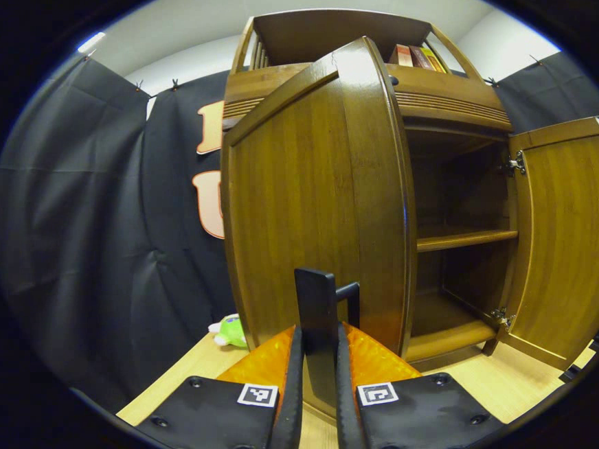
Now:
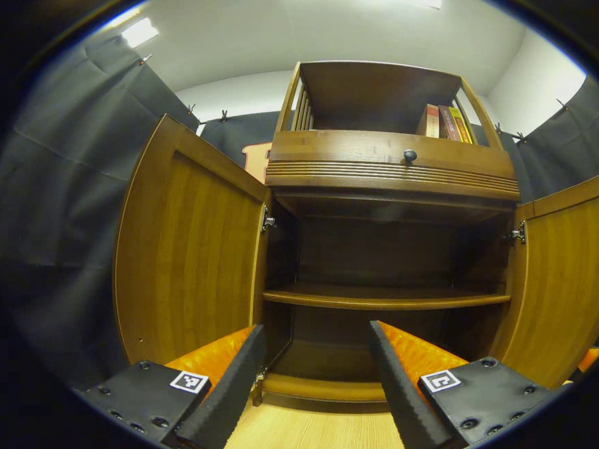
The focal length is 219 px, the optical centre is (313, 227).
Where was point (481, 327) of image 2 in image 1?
[487, 266]
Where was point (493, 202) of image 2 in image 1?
[485, 131]
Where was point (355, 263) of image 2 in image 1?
hidden
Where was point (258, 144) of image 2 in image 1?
[214, 103]
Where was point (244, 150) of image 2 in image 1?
[200, 111]
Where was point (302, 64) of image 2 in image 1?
[255, 18]
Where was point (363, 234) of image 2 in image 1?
hidden
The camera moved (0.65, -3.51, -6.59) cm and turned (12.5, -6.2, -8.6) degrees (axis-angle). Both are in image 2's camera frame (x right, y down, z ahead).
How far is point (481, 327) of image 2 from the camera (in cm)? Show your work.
Match in image 1: (487, 266)
Lens distortion: too large to triangulate
Estimated depth ≈ 40.4 cm
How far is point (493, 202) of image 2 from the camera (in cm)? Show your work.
Match in image 1: (485, 131)
Lens distortion: too large to triangulate
Estimated depth ≈ 35.2 cm
